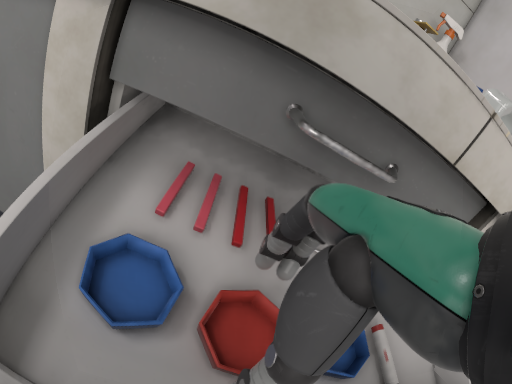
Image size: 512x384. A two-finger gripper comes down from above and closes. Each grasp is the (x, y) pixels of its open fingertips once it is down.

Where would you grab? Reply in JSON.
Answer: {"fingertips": [[163, 182], [188, 194]]}

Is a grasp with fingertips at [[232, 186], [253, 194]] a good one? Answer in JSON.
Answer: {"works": false, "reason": "off_balance"}

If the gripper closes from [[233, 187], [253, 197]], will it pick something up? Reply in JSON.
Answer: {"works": false, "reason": "off_balance"}

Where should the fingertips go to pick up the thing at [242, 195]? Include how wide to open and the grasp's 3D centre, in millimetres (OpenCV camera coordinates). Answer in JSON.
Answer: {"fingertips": [[227, 209], [251, 219]], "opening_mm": 34, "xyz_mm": [-21, 29, 344]}

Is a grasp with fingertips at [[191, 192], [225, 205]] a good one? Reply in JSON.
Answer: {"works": true}

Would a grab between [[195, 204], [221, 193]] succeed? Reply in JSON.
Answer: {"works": false, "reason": "slips"}

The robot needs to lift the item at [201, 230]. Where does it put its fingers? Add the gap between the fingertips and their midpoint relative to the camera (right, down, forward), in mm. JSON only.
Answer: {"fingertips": [[195, 196], [220, 207]], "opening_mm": 35, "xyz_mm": [-61, 12, 334]}

